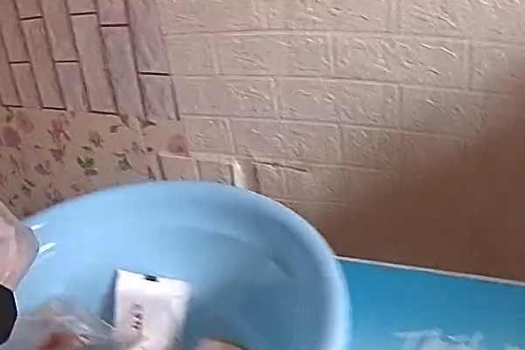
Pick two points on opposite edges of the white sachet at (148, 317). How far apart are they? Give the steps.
Physical span ≈ 5.1 cm
Edges: (112, 310), (184, 324)
Apparent span = √((184 − 112)² + (324 − 310)²) = 73 px
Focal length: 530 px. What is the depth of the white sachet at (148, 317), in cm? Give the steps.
Distance = focal length × physical span / apparent span = 530 × 5.1 / 73 = 37.0 cm
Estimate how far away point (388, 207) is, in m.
0.883
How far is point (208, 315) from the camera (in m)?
0.372
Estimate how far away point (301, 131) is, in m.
0.860
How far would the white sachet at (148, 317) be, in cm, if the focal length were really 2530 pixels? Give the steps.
Distance = focal length × physical span / apparent span = 2530 × 5.1 / 73 = 176.8 cm
